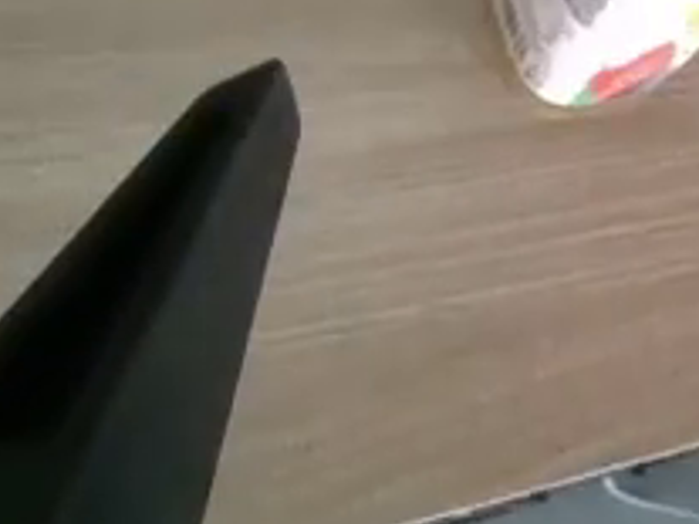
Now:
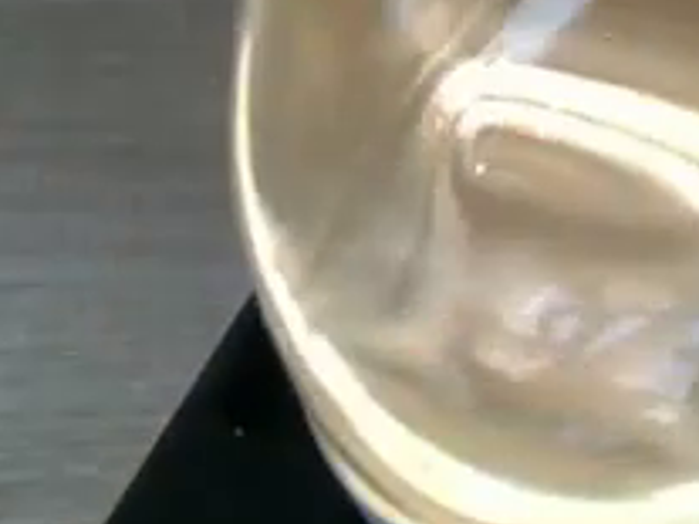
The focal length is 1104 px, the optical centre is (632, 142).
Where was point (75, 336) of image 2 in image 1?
out of view
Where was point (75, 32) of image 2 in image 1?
out of view
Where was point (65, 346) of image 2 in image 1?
out of view
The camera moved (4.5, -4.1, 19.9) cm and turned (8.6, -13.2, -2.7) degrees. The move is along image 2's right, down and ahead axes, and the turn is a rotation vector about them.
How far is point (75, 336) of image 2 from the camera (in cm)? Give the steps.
In image 1: out of view, so can't triangulate
Depth by eye ≈ 19.0 cm
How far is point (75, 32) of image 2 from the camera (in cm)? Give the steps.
In image 1: out of view, so can't triangulate
Depth by eye ≈ 21.3 cm
